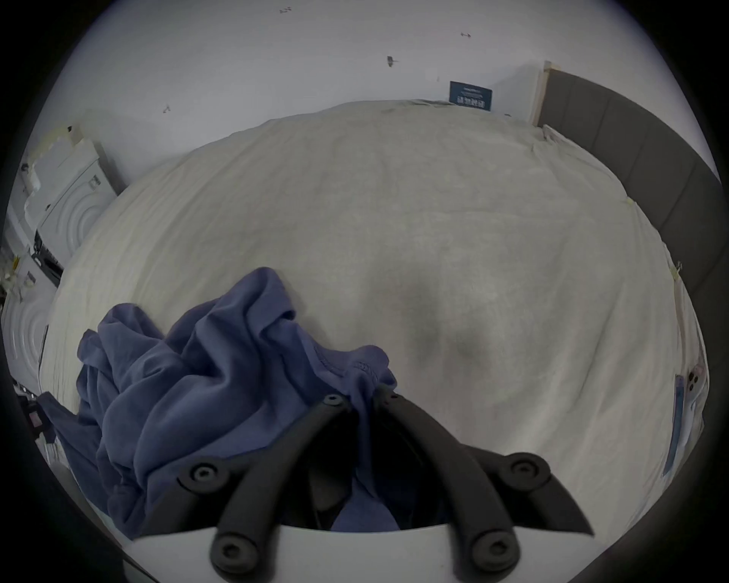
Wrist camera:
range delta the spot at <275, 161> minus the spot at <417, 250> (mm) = 122
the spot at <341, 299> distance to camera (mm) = 149
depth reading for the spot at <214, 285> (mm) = 163
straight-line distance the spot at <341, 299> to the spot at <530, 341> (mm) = 140
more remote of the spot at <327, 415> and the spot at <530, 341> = spot at <530, 341>
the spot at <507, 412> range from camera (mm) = 101
